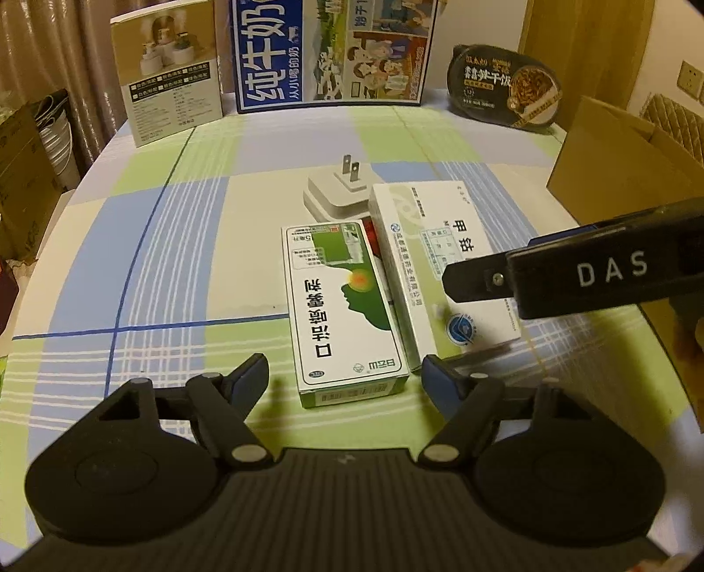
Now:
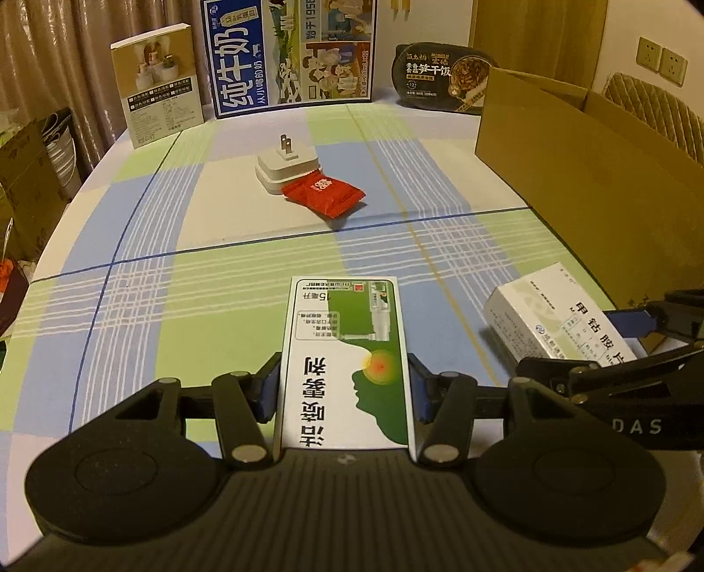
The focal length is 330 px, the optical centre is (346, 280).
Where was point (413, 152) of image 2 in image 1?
[485, 181]
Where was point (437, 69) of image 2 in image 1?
[497, 78]
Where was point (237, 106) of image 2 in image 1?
[265, 99]
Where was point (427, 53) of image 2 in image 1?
[488, 59]
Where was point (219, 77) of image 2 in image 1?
[244, 64]
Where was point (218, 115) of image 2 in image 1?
[240, 110]
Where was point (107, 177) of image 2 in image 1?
[103, 187]
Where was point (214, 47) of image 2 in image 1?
[241, 26]
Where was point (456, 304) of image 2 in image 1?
hidden
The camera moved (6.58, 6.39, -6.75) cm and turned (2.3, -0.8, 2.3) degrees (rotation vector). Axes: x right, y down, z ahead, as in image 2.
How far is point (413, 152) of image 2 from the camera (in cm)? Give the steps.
Same point in image 1: (485, 181)
Lens distortion: too large to triangulate
Depth by eye ≈ 39.6 cm
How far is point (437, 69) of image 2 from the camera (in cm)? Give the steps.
Same point in image 1: (497, 78)
Lens distortion: too large to triangulate
Depth by eye ≈ 47.1 cm
